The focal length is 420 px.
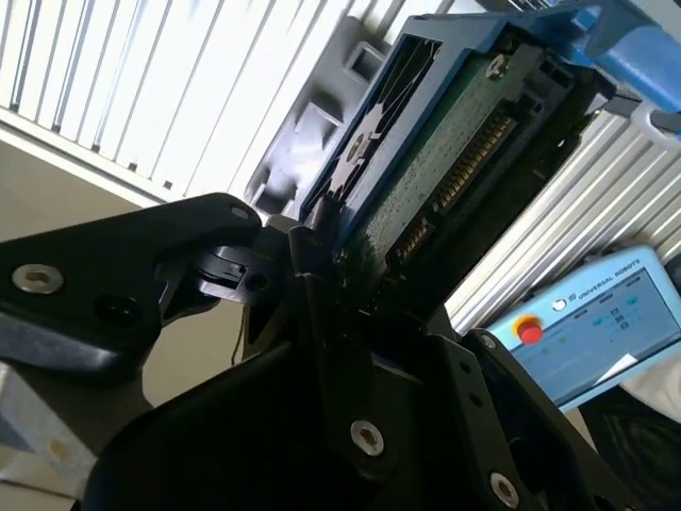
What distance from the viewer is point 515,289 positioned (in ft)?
1.803

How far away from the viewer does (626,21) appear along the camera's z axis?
2.84 inches

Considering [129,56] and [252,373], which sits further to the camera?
[129,56]

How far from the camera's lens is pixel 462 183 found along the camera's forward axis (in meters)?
0.097

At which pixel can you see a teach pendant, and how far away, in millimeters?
(596, 320), 543 millimeters

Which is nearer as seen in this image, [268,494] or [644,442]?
[268,494]

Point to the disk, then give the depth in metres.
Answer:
(447, 160), 0.100 metres

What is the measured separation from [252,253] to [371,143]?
0.214ft

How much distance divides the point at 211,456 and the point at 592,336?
0.615m

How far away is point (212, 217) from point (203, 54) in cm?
36.6

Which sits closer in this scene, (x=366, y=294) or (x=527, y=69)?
(x=527, y=69)

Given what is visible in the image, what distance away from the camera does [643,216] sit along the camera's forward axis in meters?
0.496

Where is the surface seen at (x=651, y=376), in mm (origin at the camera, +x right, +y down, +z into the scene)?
(638, 250, 849)

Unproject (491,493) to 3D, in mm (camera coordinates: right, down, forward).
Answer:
(25, 39, 67)

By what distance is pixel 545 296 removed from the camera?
0.514 metres

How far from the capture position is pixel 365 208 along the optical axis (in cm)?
12.8

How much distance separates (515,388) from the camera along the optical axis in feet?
0.344

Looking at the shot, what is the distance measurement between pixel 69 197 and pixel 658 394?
5.502 ft

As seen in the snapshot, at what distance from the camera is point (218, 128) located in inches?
17.38
